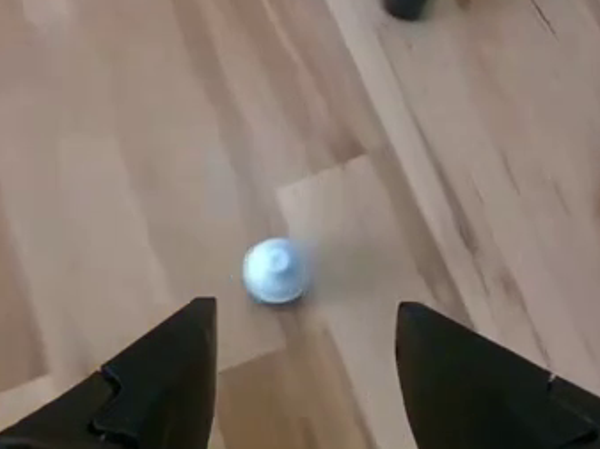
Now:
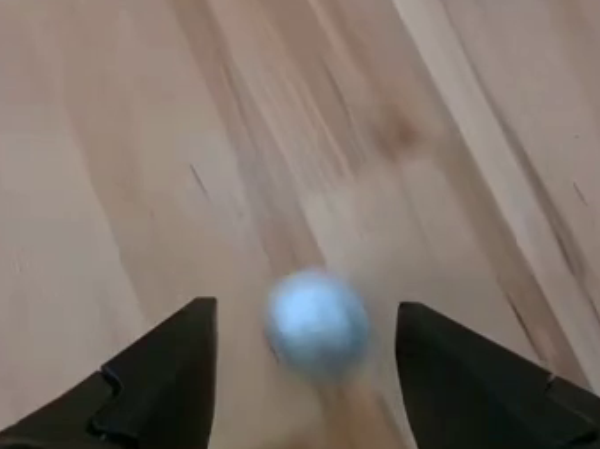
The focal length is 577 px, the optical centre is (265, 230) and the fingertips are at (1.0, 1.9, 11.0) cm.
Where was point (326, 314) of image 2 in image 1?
[290, 269]
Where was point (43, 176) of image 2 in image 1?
[94, 173]
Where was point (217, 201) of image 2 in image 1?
[216, 192]
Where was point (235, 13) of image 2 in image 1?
[233, 55]
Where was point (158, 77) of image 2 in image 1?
[176, 101]
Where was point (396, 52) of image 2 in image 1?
[349, 86]
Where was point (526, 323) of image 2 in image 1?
[430, 281]
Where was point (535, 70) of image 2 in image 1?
[449, 101]
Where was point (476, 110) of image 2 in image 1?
[405, 130]
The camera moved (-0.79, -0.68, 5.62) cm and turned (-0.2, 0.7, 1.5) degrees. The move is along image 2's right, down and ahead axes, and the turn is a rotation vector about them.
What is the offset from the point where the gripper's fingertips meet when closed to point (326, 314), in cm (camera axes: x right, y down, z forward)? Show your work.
Match in image 1: (290, 269)
Lens distortion: small
Without the rotation = (290, 269) rotated by (0.2, -0.7, -1.5) degrees = (284, 266)
Disparity in y = 266 - 314 = -48 px
Pixels from centre = 266 - 230 = 36 px
Depth = (focal length * move down - pixels from centre * move ahead) / disparity = (577 * (-0.68) - 36 * 5.62) / (-48) = (-392.36 - 202.32) / (-48) = -594.68 / (-48) = 12.4 cm
Right of the camera = (x - centre x) * depth / focal length = (326 - 265) * 12.4 / 577 = 1.3 cm
Down from the camera = (y - centre y) * depth / focal length = (314 - 230) * 12.4 / 577 = 1.8 cm
From the fingertips = (right, down, depth) - fingertips = (1.3, 1.8, 12.4) - (1.0, 1.9, 11.0) = (0.3, -0.1, 1.4) cm
Would closing now pinch that exact spot? maybe
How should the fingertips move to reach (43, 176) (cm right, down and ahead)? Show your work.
Match in image 1: (94, 173)
Lens distortion: small
Without the rotation = (94, 173) rotated by (0.2, -0.7, -1.5) degrees = (85, 175)
Disparity in x = 85 - 43 = 42 px
Pixels from centre = 85 - 265 = -180 px
Depth = (focal length * move right - pixels from centre * move ahead) / disparity = (577 * (-0.79) - (-180) * 5.62) / 42 = (-455.83 - (-1011.6)) / 42 = 555.77 / 42 = 13.2 cm
Right of the camera = (x - centre x) * depth / focal length = (43 - 265) * 13.2 / 577 = -5.1 cm
Down from the camera = (y - centre y) * depth / focal length = (176 - 230) * 13.2 / 577 = -1.2 cm
From the fingertips = (right, down, depth) - fingertips = (-5.1, -1.2, 13.2) - (1.0, 1.9, 11.0) = (-6.1, -3.1, 2.2) cm
Would closing now pinch that exact spot? no
